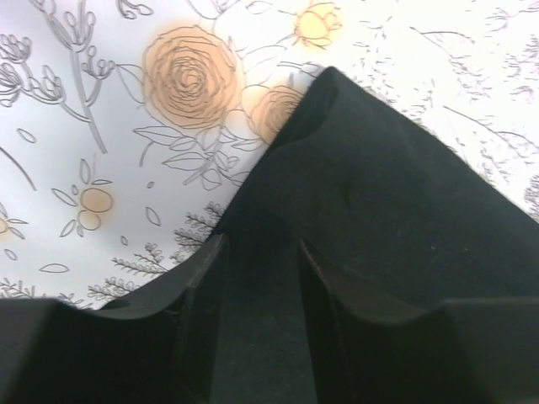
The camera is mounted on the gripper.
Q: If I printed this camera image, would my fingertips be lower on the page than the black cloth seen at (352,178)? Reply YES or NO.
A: YES
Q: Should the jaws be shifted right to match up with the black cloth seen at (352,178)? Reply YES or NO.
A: YES
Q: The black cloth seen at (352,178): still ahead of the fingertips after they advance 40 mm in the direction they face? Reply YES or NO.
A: NO
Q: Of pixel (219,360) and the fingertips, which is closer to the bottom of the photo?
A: pixel (219,360)
